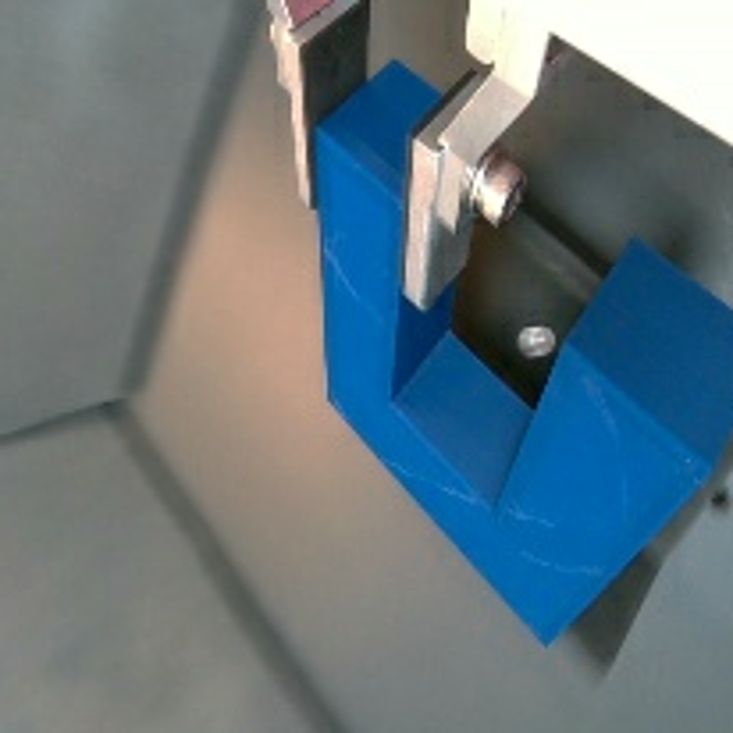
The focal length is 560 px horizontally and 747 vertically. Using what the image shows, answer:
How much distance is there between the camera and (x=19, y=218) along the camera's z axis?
30.2 centimetres

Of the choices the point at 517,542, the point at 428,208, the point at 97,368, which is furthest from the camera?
the point at 97,368

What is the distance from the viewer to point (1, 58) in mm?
269

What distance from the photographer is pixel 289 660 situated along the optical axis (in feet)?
1.054

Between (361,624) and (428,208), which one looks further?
(361,624)

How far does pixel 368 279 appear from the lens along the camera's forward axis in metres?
0.148

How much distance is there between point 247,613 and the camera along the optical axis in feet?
1.078

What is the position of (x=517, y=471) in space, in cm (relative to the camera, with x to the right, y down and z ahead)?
(3.7, 1.9, 13.9)

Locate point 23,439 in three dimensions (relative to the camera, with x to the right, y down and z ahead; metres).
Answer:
(-0.228, 0.037, 0.361)

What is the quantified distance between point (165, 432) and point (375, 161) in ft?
0.885

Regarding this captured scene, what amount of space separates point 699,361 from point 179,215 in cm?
28.7

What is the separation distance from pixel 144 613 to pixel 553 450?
28.2 centimetres

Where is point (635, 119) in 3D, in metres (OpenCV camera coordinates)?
(0.099, -0.069, 0.205)

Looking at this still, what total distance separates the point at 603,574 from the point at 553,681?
0.132 metres

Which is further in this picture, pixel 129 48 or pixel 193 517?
pixel 193 517

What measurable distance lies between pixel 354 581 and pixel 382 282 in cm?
18.0

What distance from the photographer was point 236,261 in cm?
30.8

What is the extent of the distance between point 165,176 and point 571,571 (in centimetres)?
26.1

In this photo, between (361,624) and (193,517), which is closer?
(361,624)

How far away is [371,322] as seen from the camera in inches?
6.18

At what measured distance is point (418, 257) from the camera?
122mm

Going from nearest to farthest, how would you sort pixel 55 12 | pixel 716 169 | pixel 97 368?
1. pixel 716 169
2. pixel 55 12
3. pixel 97 368

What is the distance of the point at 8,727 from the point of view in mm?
303
